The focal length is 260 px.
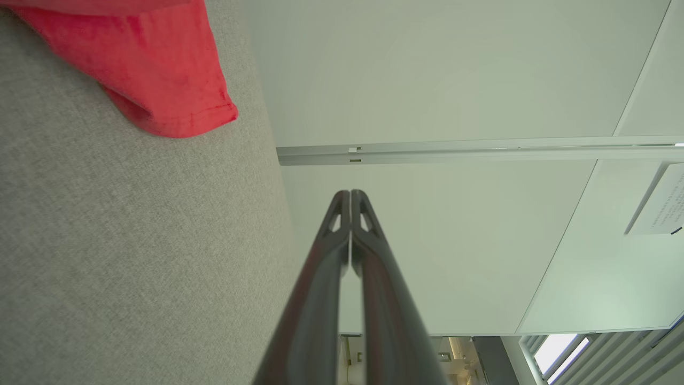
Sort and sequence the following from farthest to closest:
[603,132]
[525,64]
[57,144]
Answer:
1. [603,132]
2. [525,64]
3. [57,144]

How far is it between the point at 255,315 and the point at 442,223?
28.30 inches

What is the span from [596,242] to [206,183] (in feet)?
3.91

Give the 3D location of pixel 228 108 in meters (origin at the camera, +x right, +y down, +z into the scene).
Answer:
(-0.105, -0.070, 0.241)

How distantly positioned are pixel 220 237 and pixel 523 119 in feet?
2.52

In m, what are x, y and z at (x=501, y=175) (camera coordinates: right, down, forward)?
(0.469, -0.026, 0.758)

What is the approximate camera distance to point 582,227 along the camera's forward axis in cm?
82.5

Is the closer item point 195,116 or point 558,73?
point 195,116

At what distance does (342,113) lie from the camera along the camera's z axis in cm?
68.7

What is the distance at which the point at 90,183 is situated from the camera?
12.5 centimetres

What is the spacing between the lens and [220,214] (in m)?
0.24

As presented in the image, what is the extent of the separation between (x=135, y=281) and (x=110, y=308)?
19 millimetres

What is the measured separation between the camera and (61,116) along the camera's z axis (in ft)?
0.37

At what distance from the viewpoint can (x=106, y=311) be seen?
13.2cm

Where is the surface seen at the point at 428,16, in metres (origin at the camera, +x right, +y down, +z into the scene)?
(0.188, -0.363, 0.555)

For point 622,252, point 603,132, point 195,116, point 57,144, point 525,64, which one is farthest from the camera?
point 622,252

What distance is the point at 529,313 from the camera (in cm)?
111.1

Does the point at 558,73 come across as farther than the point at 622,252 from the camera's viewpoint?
No

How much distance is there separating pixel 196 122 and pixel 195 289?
0.13 metres

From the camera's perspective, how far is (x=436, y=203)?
83.4 cm

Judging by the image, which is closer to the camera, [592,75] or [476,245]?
[592,75]

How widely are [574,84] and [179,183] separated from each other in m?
0.85

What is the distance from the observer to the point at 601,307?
3.501 ft
